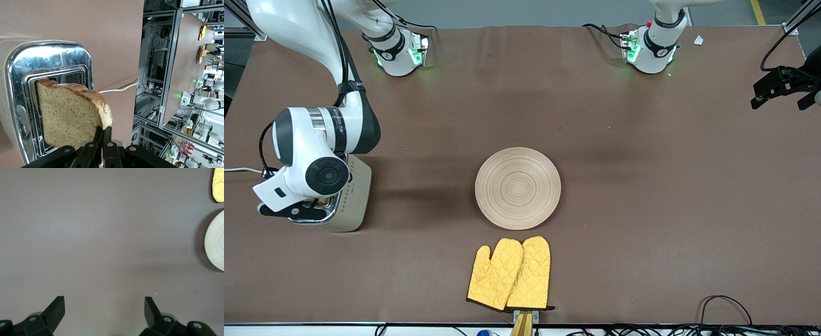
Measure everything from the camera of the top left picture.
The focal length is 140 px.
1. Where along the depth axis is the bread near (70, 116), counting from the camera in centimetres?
18.6 centimetres.
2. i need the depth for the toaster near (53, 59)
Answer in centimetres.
21.0 centimetres.
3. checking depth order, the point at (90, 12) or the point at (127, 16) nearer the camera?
The point at (90, 12).
